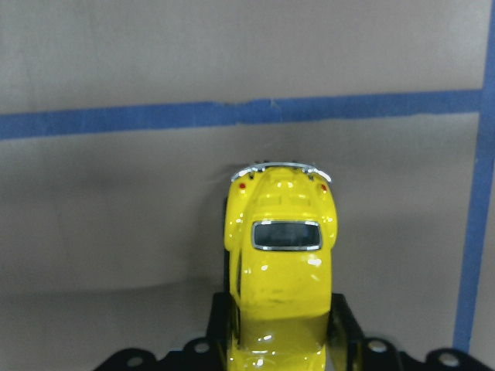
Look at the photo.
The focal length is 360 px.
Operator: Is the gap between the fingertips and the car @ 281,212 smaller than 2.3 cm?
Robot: No.
